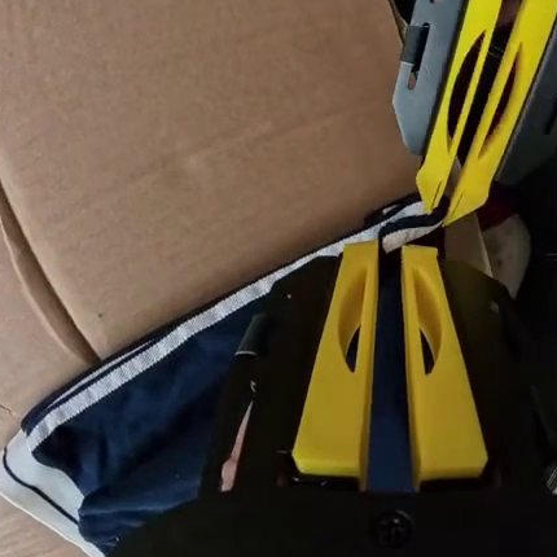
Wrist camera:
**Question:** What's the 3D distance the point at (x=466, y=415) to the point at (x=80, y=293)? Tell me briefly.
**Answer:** The point at (x=80, y=293) lies at a distance from the point at (x=466, y=415) of about 230 mm.

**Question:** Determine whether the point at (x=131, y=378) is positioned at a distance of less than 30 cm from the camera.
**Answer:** Yep.

